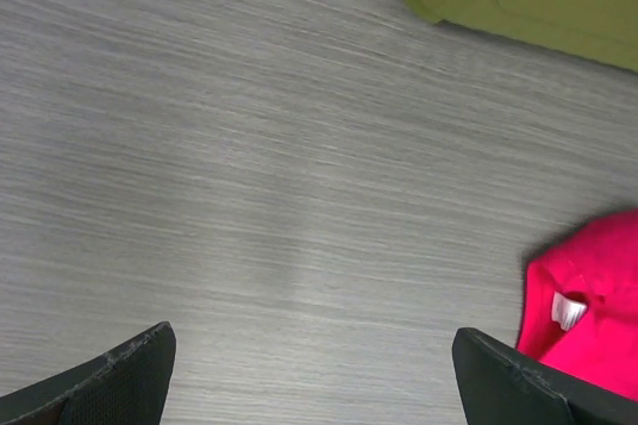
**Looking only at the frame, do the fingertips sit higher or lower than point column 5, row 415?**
Higher

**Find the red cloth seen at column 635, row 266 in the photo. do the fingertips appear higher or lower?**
Lower

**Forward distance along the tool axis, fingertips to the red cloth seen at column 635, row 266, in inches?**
6.5 inches

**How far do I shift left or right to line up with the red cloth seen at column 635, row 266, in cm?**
Right by 25.6 centimetres

